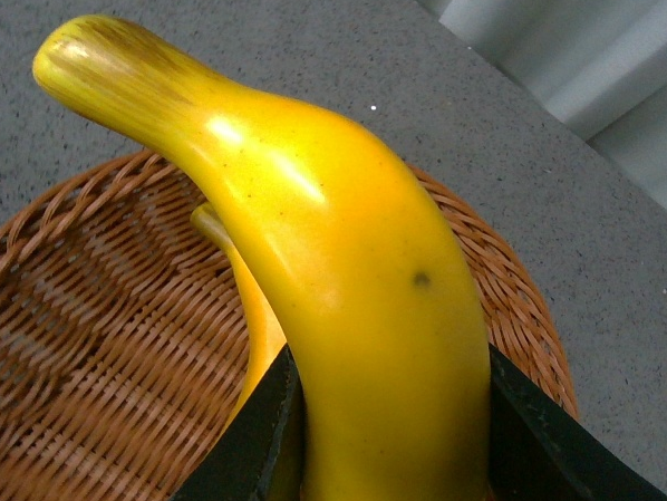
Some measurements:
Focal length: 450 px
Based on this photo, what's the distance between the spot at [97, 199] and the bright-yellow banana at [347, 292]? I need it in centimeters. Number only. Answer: 14.3
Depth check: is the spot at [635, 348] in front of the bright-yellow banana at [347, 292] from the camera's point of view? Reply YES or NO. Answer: NO
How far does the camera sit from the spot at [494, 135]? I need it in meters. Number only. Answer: 0.336
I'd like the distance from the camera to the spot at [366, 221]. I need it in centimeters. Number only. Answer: 7.2
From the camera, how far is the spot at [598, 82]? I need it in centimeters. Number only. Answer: 34.5
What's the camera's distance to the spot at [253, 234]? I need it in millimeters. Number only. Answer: 76
